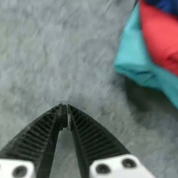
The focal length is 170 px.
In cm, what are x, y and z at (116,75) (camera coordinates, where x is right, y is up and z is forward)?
(2.7, 1.3, 16.5)

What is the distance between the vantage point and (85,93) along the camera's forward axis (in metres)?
0.15

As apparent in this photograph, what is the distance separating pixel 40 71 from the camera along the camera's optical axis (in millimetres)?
141

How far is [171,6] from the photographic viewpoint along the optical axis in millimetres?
133

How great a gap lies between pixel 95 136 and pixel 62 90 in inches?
2.37

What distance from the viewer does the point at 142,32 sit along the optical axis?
0.13 m

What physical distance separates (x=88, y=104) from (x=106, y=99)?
0.059ft

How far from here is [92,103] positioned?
15.4 cm

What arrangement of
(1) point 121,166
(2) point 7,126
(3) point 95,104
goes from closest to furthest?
(1) point 121,166, (2) point 7,126, (3) point 95,104

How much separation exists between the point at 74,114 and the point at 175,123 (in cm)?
11.8

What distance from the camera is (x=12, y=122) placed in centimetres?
13.1

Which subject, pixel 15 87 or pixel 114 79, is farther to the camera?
pixel 114 79

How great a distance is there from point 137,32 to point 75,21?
56 mm

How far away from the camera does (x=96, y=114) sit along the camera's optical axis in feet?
0.51

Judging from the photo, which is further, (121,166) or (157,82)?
(157,82)

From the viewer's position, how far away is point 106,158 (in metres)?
0.08

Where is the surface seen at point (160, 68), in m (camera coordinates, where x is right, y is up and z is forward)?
(0.050, 0.015, 0.123)

